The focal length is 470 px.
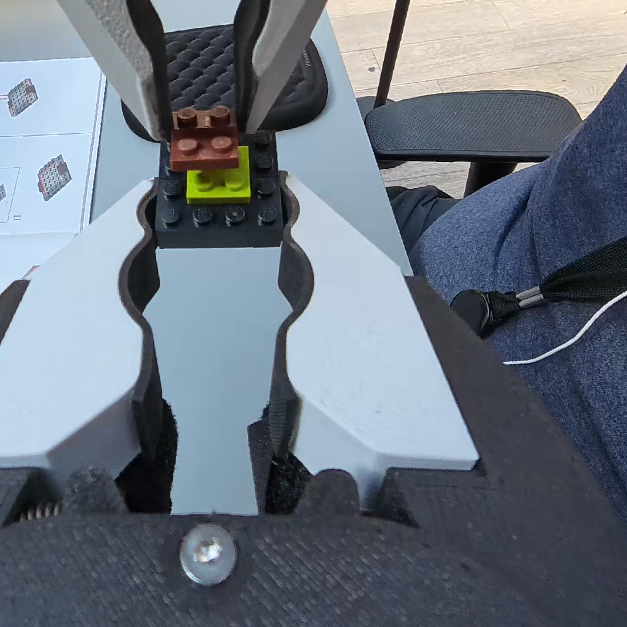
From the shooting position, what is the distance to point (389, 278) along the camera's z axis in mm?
99

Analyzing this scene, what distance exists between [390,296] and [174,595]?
0.198 feet

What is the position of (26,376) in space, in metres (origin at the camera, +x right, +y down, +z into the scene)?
(-0.045, 0.010, 0.070)

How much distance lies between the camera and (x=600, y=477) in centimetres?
29.6

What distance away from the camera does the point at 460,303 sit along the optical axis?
1.128 feet

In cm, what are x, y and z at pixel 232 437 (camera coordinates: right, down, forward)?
(-5.4, 7.3, 31.2)

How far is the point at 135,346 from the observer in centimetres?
7.7

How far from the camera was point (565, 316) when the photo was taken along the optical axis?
29.7cm

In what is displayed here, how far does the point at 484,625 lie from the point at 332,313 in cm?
4.6

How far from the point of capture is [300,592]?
0.054m

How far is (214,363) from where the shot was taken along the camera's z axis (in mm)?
324

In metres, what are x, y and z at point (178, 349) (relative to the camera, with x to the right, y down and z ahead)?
(-0.095, 0.022, 0.322)

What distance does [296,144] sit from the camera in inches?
15.33

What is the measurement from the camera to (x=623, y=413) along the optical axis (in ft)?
0.920
